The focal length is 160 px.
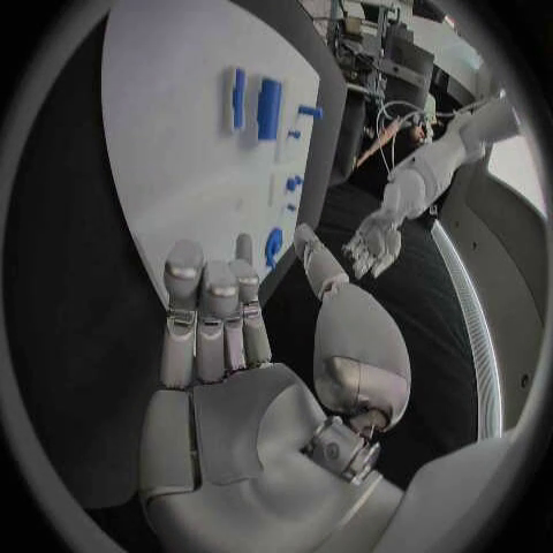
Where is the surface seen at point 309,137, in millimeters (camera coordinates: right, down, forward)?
(87, -260, 302)

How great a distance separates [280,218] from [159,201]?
26.7 cm

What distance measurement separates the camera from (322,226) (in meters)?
1.529

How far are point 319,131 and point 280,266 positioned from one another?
351 mm

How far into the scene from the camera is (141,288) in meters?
0.121

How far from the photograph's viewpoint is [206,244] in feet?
0.580

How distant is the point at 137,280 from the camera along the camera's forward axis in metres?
0.115

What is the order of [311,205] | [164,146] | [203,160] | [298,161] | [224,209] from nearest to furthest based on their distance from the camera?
[164,146] < [203,160] < [224,209] < [298,161] < [311,205]

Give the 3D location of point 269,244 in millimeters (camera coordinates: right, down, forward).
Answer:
(-7, -52, 324)

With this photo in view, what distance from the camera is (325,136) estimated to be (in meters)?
0.404

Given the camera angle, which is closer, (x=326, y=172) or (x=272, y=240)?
(x=272, y=240)

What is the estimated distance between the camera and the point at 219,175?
0.153 metres

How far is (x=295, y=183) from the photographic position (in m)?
0.284

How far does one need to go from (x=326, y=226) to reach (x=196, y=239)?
5.250ft

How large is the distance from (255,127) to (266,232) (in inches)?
6.67

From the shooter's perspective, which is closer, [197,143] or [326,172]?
[197,143]

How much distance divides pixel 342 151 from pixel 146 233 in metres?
1.555

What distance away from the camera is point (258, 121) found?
143 millimetres

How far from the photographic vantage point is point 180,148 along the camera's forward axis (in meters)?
0.101

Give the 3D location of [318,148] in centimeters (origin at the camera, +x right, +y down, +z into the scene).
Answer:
(13.9, -30.8, 39.2)

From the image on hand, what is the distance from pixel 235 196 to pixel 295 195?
218mm

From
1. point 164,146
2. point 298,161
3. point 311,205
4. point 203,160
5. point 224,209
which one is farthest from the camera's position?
point 311,205

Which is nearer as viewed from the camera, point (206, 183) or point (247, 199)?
point (206, 183)
